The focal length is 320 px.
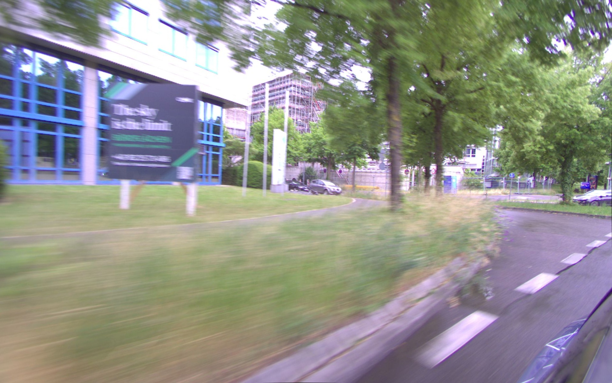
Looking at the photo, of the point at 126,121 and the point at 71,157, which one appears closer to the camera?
the point at 126,121

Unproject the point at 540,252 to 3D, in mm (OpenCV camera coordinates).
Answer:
(5589, 1447, 7407)

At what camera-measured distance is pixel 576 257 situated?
693cm

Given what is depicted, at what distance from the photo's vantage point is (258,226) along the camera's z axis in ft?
18.6

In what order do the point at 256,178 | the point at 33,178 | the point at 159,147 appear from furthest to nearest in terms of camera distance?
the point at 256,178 → the point at 33,178 → the point at 159,147

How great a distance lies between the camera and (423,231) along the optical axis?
17.7 ft

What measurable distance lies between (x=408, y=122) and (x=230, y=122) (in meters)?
62.1

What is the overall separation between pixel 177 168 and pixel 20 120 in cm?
1126

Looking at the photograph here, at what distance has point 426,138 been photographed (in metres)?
14.8

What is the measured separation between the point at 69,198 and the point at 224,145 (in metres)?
16.2

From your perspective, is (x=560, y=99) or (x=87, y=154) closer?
(x=560, y=99)

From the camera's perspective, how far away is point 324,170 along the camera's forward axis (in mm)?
47274

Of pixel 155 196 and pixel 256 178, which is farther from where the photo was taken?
pixel 256 178

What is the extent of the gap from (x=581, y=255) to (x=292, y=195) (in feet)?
53.0

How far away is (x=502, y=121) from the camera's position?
14641 millimetres

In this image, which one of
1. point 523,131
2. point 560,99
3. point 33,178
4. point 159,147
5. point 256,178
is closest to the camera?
point 159,147

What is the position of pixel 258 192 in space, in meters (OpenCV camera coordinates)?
(-2.88, 0.32, 21.09)

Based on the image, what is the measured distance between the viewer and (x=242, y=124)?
242ft

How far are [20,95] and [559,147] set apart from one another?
30996 millimetres

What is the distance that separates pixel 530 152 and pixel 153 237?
2394 centimetres

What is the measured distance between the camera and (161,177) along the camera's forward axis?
10.1m

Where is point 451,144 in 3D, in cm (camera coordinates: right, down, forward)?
(645, -182, 1369)

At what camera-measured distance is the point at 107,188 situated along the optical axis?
14.4 meters
